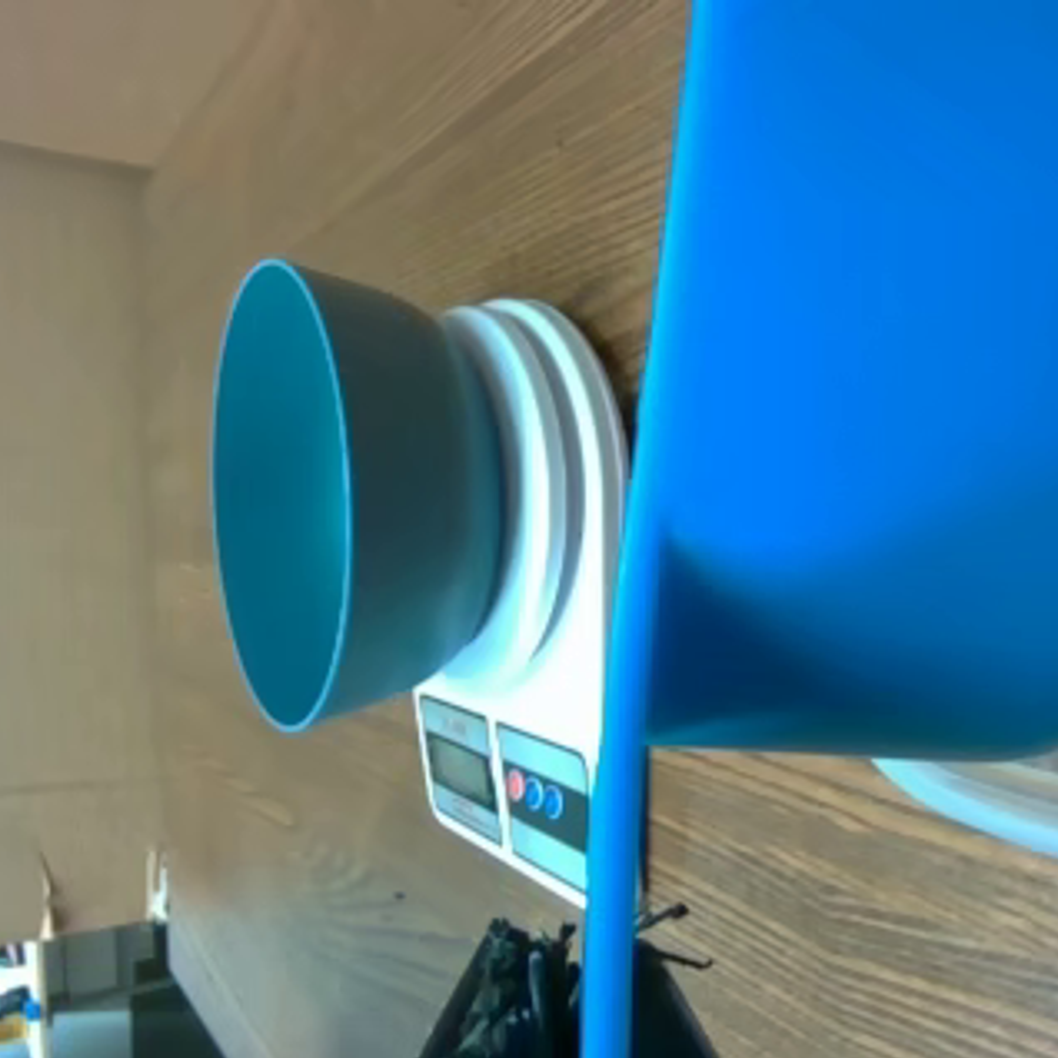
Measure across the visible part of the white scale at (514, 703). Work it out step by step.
Real size ≈ 22.1 cm
Edge pixels: (502, 861), (542, 303)
Size in pixels = √((542 - 502)² + (861 - 303)²) = 559 px
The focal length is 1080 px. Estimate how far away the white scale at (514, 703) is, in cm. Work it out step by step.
Distance from the camera = focal length · real size / size in pixels = 1080 · 22.1 / 559 = 42.7 cm
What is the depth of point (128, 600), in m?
1.133
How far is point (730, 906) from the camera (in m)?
0.343
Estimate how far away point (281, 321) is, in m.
0.409
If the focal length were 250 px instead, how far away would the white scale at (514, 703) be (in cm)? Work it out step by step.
Distance from the camera = focal length · real size / size in pixels = 250 · 22.1 / 559 = 9.9 cm
